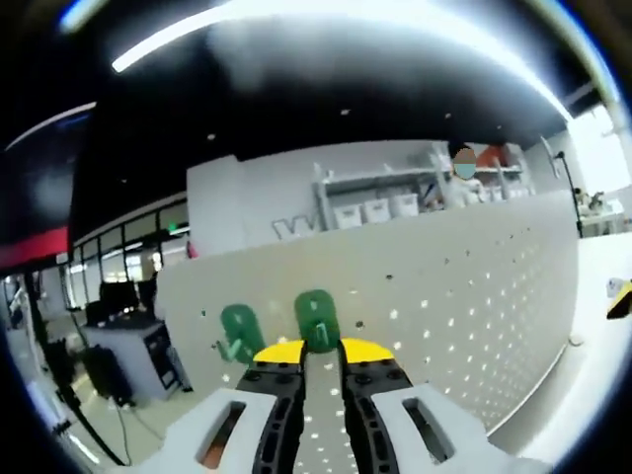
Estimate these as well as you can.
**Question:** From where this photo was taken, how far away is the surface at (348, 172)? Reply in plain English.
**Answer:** It's roughly 2.7 meters from the lens.

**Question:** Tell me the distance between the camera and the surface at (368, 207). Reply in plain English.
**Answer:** It's about 2.1 meters away.

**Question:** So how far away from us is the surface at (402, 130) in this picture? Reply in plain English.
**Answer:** The camera is 2.6 meters from the surface at (402, 130).

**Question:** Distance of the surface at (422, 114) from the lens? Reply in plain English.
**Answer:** Close to 2.2 meters.

